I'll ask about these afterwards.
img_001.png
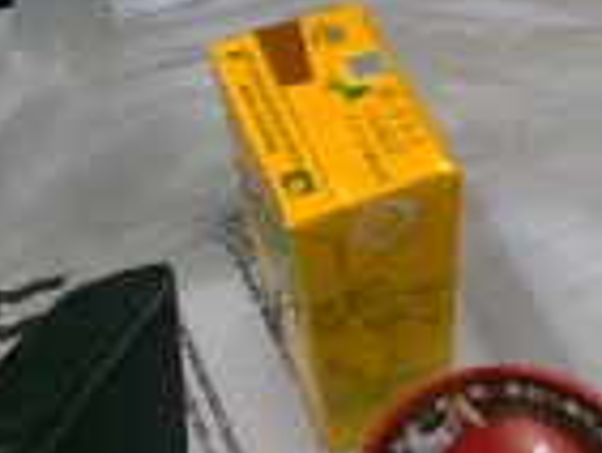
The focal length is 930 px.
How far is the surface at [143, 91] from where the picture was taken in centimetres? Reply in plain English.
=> The surface at [143, 91] lies at roughly 30.8 centimeters from the camera.
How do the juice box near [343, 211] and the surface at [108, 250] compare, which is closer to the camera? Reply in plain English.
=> For the juice box near [343, 211] versus the surface at [108, 250], closer to the camera is the juice box near [343, 211].
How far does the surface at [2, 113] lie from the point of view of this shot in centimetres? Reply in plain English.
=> The camera sees the surface at [2, 113] at a depth of 27.5 centimeters.
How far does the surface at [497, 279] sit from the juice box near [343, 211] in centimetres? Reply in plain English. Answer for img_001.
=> Taking depth into account, the juice box near [343, 211] and the surface at [497, 279] are 12.6 centimeters apart.
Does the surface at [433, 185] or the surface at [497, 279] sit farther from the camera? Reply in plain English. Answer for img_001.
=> Measured from the camera, the farther of the surface at [433, 185] and the surface at [497, 279] is the surface at [497, 279].
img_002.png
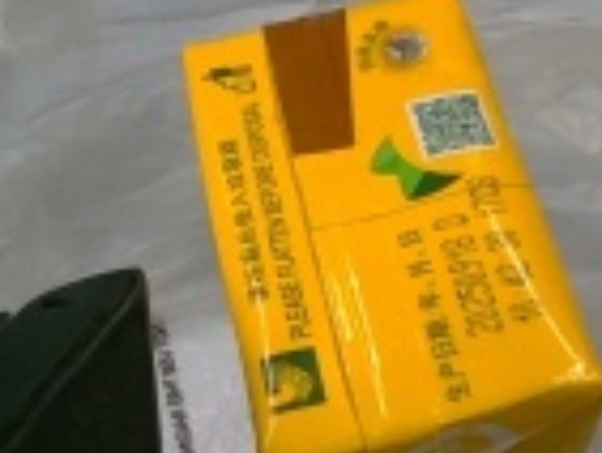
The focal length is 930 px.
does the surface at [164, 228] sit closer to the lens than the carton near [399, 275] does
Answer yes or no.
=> No
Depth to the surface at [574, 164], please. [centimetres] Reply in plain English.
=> The surface at [574, 164] sits 20.1 centimeters from the camera.
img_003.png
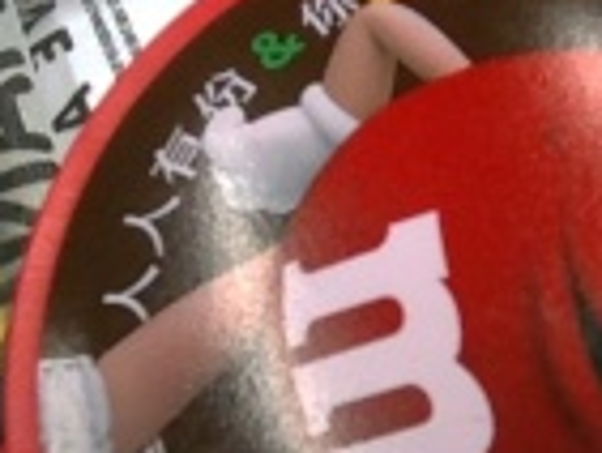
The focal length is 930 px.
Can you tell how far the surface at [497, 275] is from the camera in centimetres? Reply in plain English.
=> Looking through the camera, the surface at [497, 275] is about 7.3 centimeters away.
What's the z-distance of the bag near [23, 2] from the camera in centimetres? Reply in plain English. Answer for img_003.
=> The picture puts the bag near [23, 2] at a depth of 27.4 centimeters.
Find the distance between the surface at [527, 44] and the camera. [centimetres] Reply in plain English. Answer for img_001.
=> The camera sees the surface at [527, 44] at a depth of 26.3 centimeters.
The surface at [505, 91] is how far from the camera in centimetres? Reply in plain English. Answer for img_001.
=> Seen from the camera, the surface at [505, 91] lies at a depth of 28.5 centimeters.
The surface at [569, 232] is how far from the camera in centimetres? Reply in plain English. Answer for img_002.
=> The camera is separated from the surface at [569, 232] by 22.2 centimeters.
